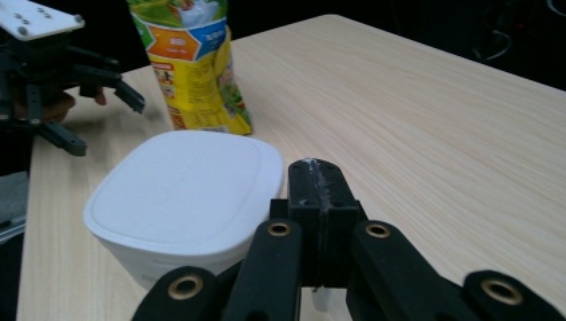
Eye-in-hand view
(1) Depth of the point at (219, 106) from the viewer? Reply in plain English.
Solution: The distance between the lens and the point at (219, 106) is 12.4 inches.
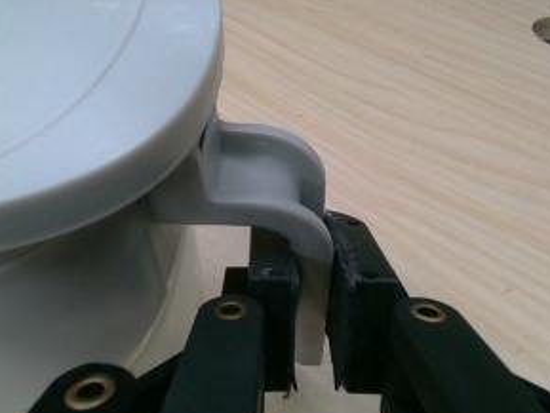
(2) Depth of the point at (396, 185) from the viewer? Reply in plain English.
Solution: The distance between the lens and the point at (396, 185) is 8.0 inches.
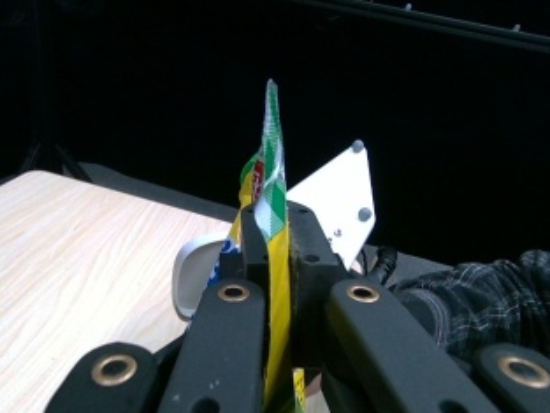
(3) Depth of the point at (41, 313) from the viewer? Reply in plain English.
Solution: The distance between the lens and the point at (41, 313) is 15.9 inches.
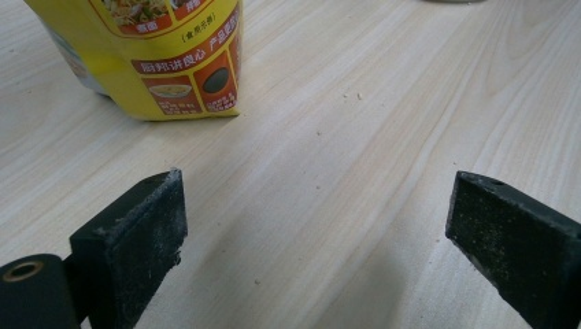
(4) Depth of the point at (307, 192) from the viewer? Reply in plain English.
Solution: The distance between the lens and the point at (307, 192) is 5.1 inches.
